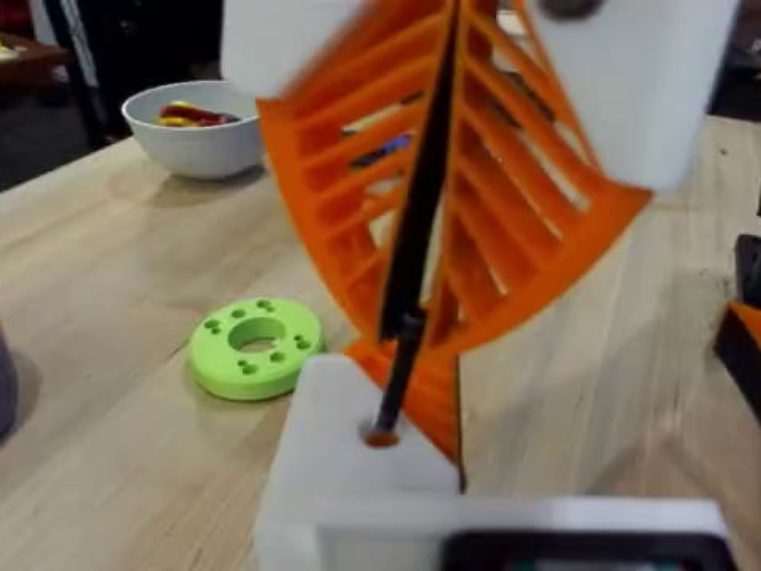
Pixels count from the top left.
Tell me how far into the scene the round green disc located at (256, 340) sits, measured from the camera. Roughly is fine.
It's roughly 0.42 metres from the lens.
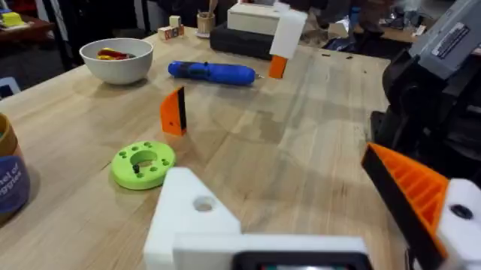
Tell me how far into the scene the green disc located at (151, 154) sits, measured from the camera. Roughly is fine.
It's roughly 0.41 metres from the lens.
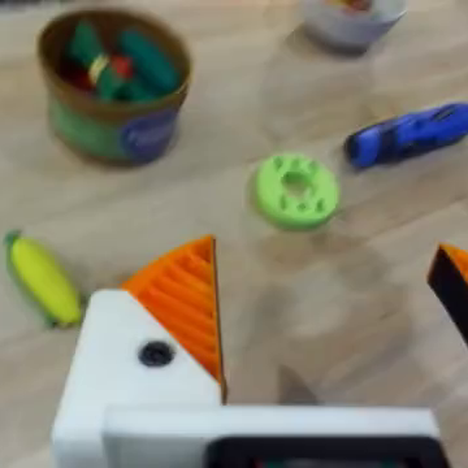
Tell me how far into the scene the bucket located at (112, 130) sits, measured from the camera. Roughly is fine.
It's roughly 0.42 metres from the lens.
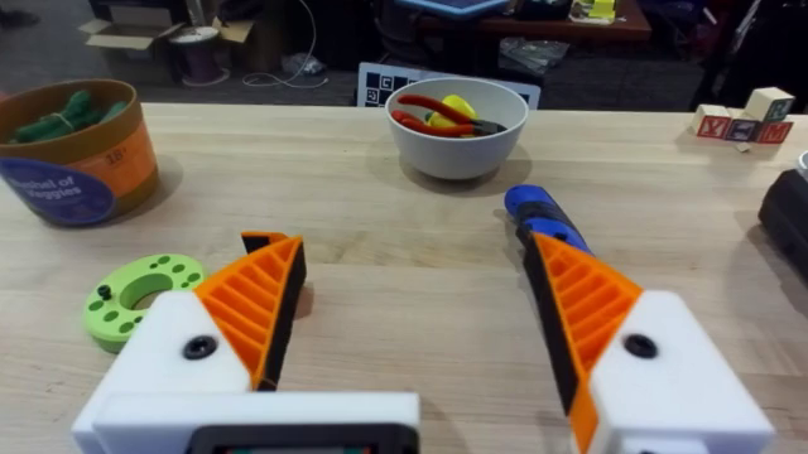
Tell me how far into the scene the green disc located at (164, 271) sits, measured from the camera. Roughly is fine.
It's roughly 0.37 metres from the lens.
